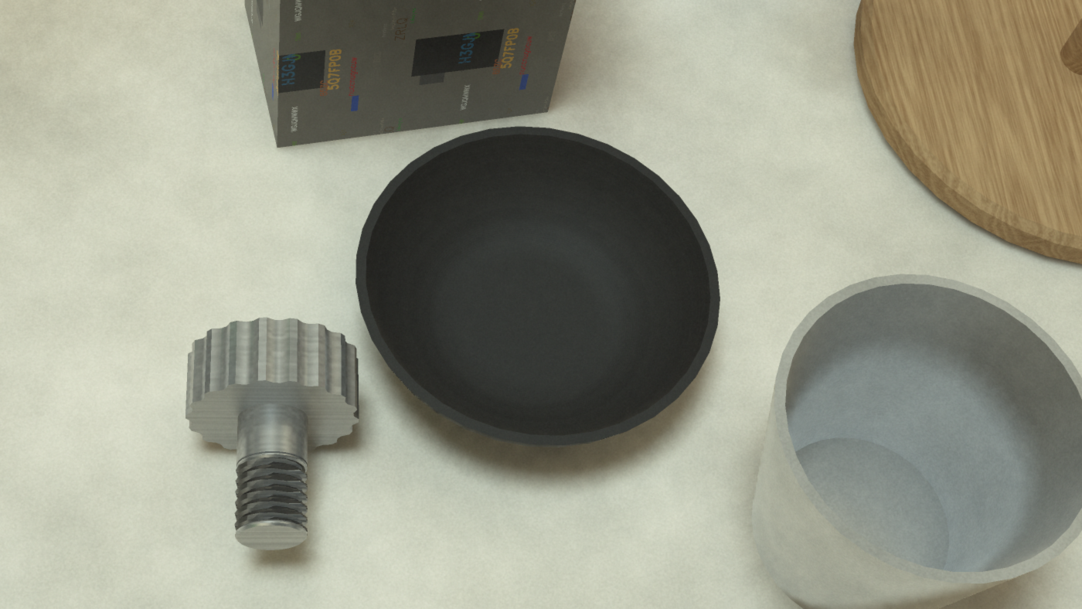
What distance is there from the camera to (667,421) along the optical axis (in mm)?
520

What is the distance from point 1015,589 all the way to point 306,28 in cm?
26.9

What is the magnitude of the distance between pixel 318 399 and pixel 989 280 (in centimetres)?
23.4

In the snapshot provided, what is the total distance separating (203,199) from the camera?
1.755ft

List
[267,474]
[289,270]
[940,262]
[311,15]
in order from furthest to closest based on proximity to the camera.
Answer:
[940,262] → [289,270] → [311,15] → [267,474]

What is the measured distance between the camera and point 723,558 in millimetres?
501

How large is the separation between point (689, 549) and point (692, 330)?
0.214 ft

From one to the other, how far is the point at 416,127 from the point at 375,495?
0.428 ft

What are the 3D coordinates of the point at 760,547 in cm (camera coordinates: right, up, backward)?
(6.4, -7.1, -49.8)

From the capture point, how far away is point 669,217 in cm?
52.7

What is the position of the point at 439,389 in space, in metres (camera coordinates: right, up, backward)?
(-0.030, -0.025, -0.501)

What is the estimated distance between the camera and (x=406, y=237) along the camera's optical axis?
521mm

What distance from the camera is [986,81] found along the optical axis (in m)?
0.59

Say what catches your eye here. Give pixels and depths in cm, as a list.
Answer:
- bolt (272, 414): 46.5 cm

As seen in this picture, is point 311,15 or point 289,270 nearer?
point 311,15

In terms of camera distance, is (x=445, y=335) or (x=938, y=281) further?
(x=445, y=335)

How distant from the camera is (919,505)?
0.51 meters

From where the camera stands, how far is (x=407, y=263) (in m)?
0.52
